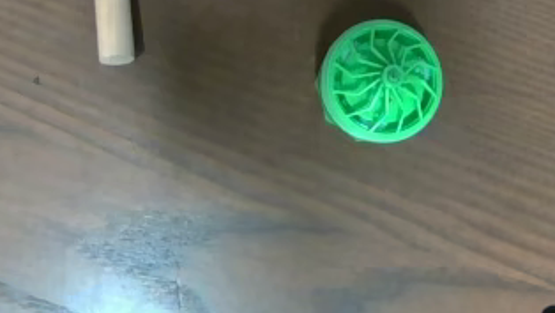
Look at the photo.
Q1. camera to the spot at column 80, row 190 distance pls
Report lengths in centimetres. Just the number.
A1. 25.1

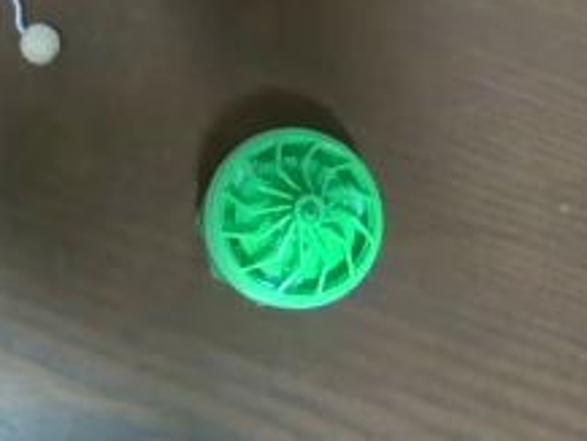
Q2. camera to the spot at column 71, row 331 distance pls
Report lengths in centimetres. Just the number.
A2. 25.8

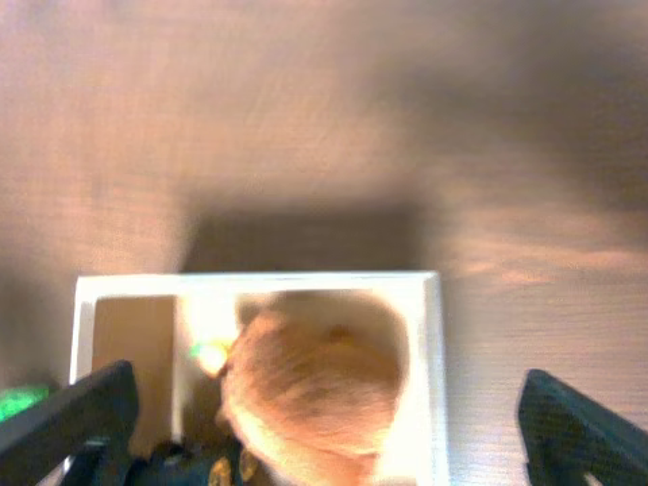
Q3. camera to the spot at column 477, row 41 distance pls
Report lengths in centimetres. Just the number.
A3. 32.4

